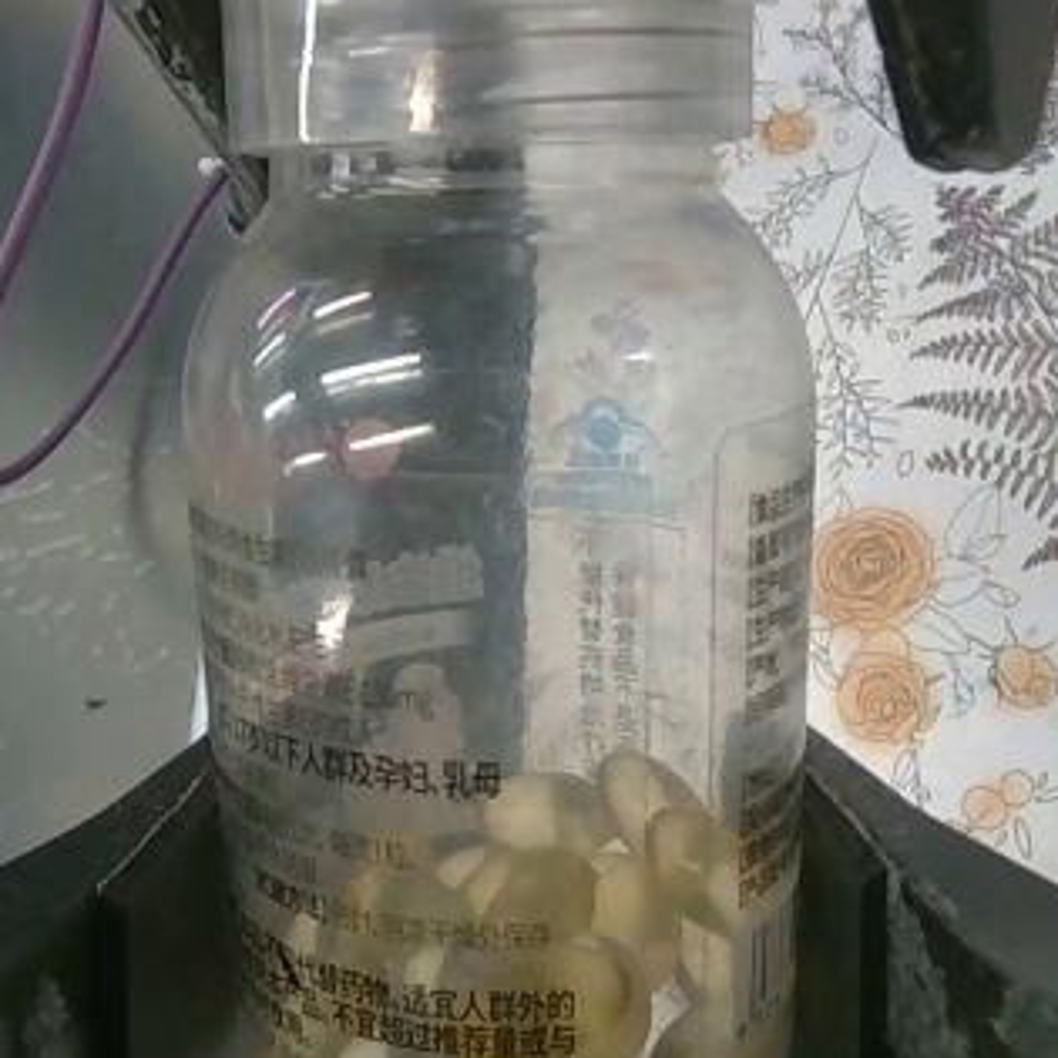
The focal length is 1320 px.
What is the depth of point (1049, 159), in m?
0.424
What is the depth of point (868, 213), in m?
0.447
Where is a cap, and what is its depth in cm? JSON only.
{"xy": [455, 21], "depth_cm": 8.2}
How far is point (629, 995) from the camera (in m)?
0.097
